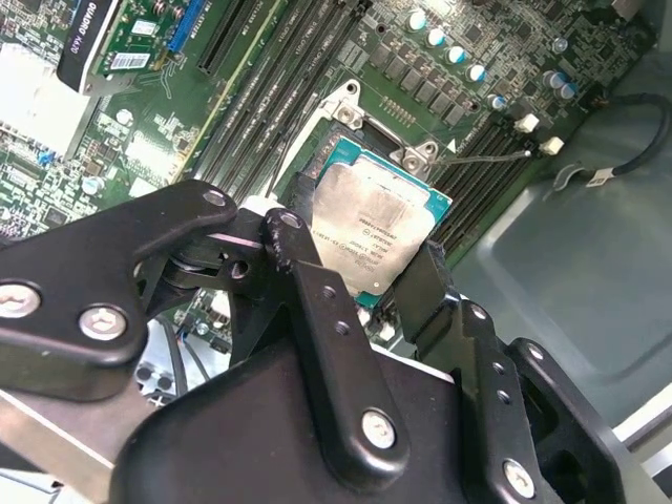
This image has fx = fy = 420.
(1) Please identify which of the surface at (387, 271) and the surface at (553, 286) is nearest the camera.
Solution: the surface at (387, 271)
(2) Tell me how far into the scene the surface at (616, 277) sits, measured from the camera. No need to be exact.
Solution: 170 millimetres
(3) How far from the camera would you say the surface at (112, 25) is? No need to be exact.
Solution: 146 millimetres
